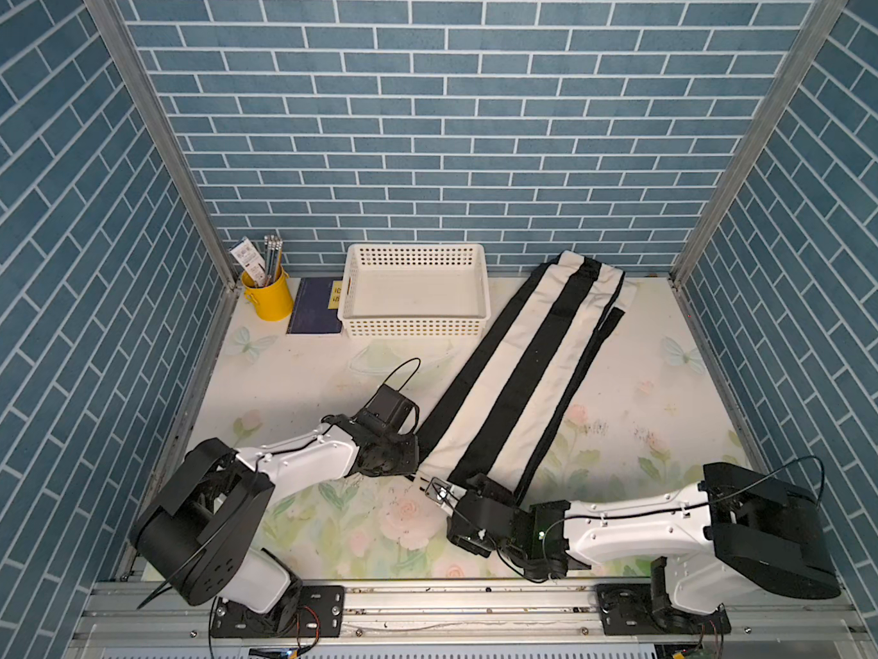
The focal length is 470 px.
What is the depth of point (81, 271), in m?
0.744
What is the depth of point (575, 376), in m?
1.017
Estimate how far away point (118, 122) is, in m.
0.840
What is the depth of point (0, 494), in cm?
60.3
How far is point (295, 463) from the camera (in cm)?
52.9
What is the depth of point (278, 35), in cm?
82.5
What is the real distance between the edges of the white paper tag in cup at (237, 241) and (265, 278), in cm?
10.3
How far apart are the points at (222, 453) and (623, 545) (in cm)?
44.0
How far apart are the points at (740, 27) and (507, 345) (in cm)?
72.5
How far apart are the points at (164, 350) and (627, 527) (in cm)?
91.2
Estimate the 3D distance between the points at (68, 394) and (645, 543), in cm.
81.8
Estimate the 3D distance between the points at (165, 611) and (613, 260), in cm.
119.4
